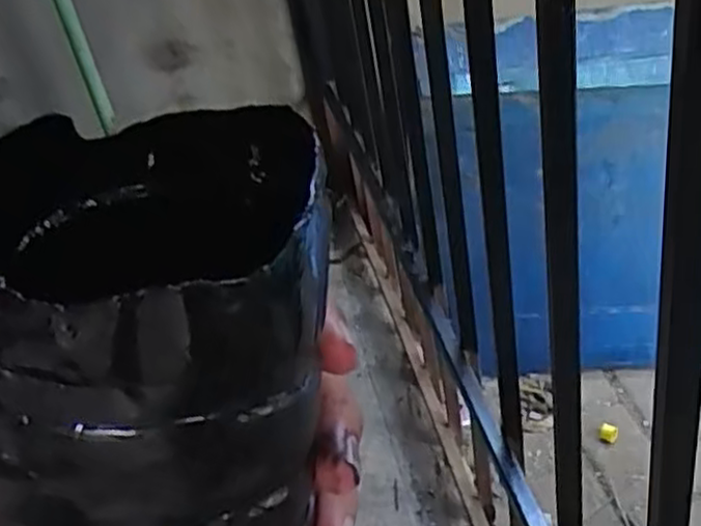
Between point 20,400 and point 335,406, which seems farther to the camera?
point 335,406

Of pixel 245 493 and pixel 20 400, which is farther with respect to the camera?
pixel 245 493

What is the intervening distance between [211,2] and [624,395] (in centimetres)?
85.9

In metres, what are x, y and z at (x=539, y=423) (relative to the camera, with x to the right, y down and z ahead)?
(0.282, 0.240, 1.123)

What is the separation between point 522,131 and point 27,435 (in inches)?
42.50

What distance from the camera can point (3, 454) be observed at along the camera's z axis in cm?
15.8

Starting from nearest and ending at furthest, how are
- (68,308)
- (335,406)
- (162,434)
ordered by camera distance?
(68,308) < (162,434) < (335,406)

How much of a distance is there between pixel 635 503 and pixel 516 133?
561 mm

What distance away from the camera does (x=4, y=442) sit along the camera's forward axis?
0.157 meters

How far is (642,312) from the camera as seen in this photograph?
1170mm

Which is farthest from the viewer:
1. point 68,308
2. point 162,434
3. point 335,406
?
point 335,406

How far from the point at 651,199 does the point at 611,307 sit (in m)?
0.181

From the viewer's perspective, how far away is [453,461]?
0.841m

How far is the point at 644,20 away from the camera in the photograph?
51.80 inches

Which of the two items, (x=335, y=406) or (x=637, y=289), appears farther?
(x=637, y=289)

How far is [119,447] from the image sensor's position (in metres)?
0.157

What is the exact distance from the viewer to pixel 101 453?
0.514 feet

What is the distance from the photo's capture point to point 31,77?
1.241 meters

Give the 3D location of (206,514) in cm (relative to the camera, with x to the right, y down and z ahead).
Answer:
(-3.0, 5.4, 17.2)

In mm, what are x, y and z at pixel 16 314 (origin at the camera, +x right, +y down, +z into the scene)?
(-56, 9, 143)

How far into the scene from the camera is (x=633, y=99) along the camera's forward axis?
1162 mm

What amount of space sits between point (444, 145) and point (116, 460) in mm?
509
